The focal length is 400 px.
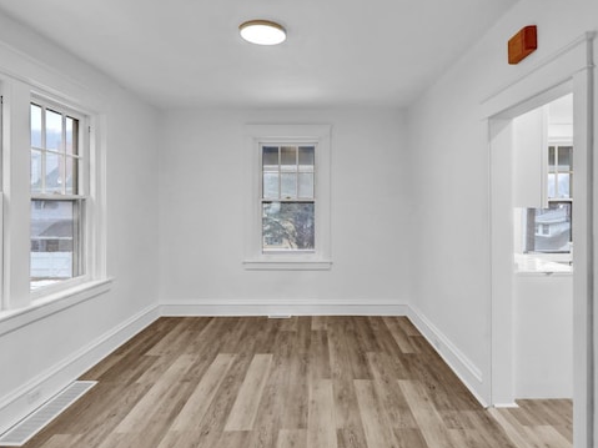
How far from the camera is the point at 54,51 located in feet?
9.69

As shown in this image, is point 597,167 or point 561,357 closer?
point 597,167

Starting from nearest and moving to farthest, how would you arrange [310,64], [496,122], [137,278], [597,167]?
[597,167] → [496,122] → [310,64] → [137,278]

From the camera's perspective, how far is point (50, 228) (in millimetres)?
3164

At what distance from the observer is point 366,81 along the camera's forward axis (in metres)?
3.75

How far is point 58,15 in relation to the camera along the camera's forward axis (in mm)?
2523

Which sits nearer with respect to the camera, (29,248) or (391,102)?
(29,248)

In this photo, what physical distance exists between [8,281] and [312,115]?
11.3ft

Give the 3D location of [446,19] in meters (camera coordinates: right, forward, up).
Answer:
(0.95, 2.45, 1.31)

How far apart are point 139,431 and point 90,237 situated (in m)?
1.84

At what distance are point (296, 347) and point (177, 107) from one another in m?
3.17

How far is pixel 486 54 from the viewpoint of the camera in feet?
8.73

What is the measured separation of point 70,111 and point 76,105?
93 millimetres

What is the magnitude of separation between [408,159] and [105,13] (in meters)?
3.47

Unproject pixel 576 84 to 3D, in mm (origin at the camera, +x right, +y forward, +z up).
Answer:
(1242, 1691, 626)

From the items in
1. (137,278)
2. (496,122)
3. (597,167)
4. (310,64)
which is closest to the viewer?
(597,167)

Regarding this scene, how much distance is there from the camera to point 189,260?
5.02 metres

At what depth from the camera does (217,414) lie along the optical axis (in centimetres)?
265

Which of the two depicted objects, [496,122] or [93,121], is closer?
[496,122]

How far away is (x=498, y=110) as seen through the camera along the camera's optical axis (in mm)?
2439

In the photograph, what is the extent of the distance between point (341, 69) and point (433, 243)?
75.4 inches

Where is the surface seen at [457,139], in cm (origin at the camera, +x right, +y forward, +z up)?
(132, 321, 71)

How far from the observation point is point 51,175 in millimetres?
3145
